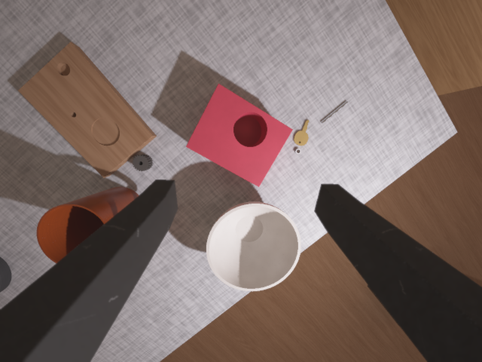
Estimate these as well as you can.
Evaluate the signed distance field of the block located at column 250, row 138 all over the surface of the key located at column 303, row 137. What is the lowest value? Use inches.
0.9
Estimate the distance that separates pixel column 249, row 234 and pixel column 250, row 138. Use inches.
7.2
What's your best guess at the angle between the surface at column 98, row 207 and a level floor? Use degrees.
88
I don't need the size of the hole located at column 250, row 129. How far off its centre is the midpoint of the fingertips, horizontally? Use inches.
2.0
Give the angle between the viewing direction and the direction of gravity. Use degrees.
12
